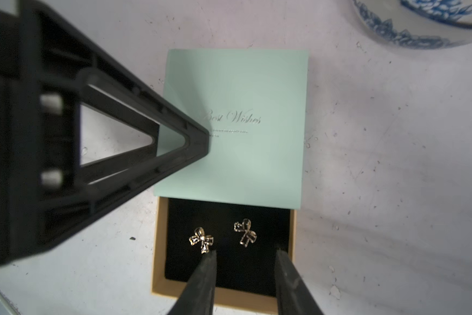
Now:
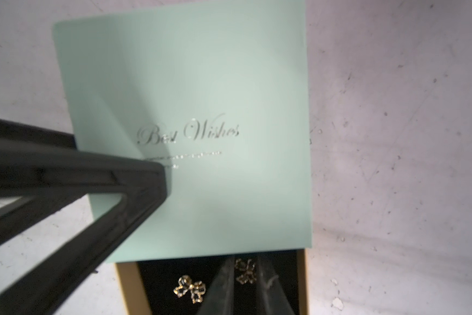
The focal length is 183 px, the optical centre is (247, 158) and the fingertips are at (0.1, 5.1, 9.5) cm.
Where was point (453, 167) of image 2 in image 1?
[424, 173]
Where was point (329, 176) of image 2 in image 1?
[324, 173]
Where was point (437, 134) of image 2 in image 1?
[406, 147]
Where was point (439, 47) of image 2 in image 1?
[399, 86]
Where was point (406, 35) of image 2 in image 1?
[374, 78]
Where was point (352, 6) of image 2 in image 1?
[336, 60]
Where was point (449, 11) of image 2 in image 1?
[403, 65]
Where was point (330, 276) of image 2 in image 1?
[327, 263]
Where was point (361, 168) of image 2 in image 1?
[349, 168]
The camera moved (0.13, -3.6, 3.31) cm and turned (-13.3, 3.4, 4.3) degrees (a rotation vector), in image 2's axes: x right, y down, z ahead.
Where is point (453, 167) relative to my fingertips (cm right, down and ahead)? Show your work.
In image 1: (424, 173)
Lens distortion: small
With the camera's turn undone = (424, 173) rotated by (13.3, -3.4, -4.3) degrees = (406, 118)
Disparity in y = 118 - 167 = -49 px
Pixels from centre = 118 - 158 = -40 px
Depth = (focal length · move down - pixels from centre · move ahead) / disparity = (183 · (-3.6) - (-40) · 3.31) / (-49) = (-658.8 - (-132.4)) / (-49) = -526.4 / (-49) = 10.7 cm
Right of the camera = (x - centre x) · depth / focal length = (453 - 247) · 10.7 / 183 = 12.0 cm
Down from the camera = (y - centre y) · depth / focal length = (167 - 158) · 10.7 / 183 = 0.5 cm
From the fingertips = (right, down, depth) - fingertips = (12.0, 0.5, 10.7) - (0.1, 5.1, 9.5) = (11.9, -4.6, 1.2) cm
Would closing now pinch that exact spot? no
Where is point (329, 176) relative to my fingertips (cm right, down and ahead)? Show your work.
In image 1: (324, 173)
Lens distortion: small
With the camera's turn undone = (324, 173) rotated by (13.3, -3.4, -4.3) degrees = (312, 125)
Disparity in y = 125 - 176 = -51 px
Pixels from centre = 125 - 158 = -33 px
Depth = (focal length · move down - pixels from centre · move ahead) / disparity = (183 · (-3.6) - (-33) · 3.31) / (-51) = (-658.8 - (-109.23)) / (-51) = -549.57 / (-51) = 10.8 cm
Right of the camera = (x - centre x) · depth / focal length = (329 - 247) · 10.8 / 183 = 4.8 cm
Down from the camera = (y - centre y) · depth / focal length = (176 - 158) · 10.8 / 183 = 1.1 cm
From the fingertips = (right, down, depth) - fingertips = (4.8, 1.1, 10.8) - (0.1, 5.1, 9.5) = (4.7, -4.0, 1.3) cm
Would closing now pinch that exact spot? no
